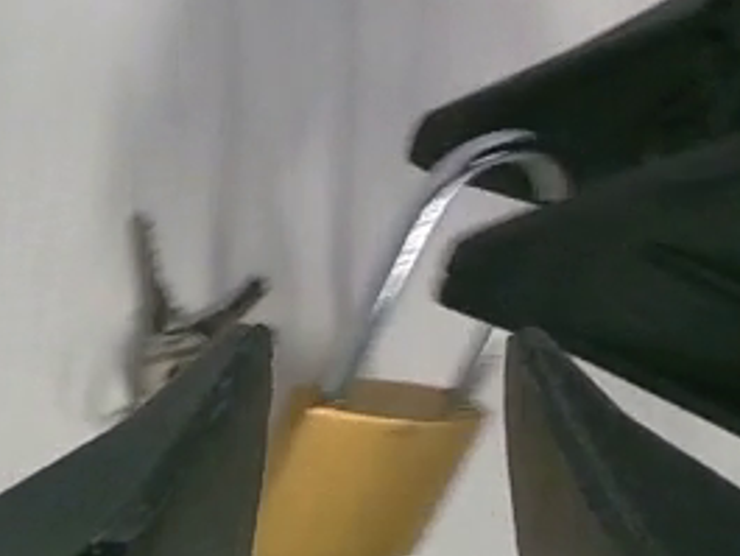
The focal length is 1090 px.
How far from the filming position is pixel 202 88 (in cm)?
26.6

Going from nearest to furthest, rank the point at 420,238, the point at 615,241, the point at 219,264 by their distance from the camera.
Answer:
the point at 615,241, the point at 420,238, the point at 219,264

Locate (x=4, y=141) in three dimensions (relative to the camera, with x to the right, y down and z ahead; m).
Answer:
(-0.077, -0.029, 0.229)

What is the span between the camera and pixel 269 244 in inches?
10.87

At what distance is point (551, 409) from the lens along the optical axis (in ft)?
0.374

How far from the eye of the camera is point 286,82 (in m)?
0.285

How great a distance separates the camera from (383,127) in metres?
0.309

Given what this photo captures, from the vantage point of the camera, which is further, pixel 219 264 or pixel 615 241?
pixel 219 264

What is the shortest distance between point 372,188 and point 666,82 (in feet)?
0.304

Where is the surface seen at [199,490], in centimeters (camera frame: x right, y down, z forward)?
(-1.5, 1.9, 10.0)

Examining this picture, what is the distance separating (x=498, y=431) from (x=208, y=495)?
23.3 centimetres

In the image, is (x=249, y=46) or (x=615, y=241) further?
(x=249, y=46)

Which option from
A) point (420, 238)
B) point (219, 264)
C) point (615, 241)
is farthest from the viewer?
point (219, 264)

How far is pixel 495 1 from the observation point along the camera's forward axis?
35.0cm

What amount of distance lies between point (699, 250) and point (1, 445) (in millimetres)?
142

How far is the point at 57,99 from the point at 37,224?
29 millimetres

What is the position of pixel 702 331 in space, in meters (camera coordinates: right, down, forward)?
(0.059, 0.009, 0.190)

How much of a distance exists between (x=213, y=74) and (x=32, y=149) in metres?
0.054

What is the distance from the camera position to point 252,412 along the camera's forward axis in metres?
0.132

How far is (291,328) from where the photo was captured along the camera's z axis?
0.915 feet

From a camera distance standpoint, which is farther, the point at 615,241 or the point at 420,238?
the point at 420,238

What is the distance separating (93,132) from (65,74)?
1.4 centimetres

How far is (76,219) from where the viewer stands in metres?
0.240
